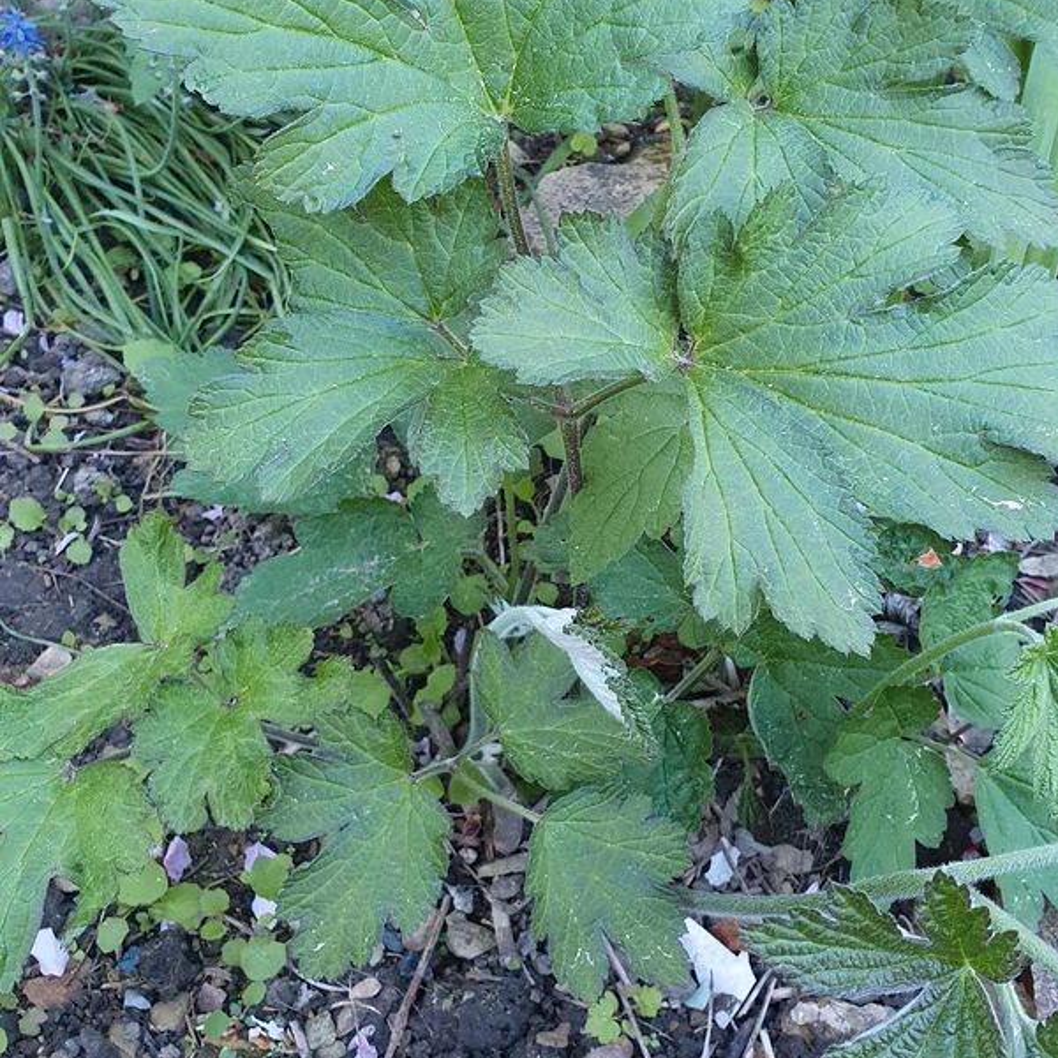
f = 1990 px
the small stone @ (836, 1018) camera depth - 55 cm
the spot at (261, 1039) distance from viewpoint - 53 cm
lens-to-grey rock @ (595, 191) distance - 70 cm
depth of the hairy stem @ (961, 640) - 48 cm
depth of the spot at (593, 887) - 49 cm
the small stone @ (836, 1018) ↔ the grey rock @ (595, 191) distance - 30 cm
depth reading for the spot at (667, 268) - 45 cm
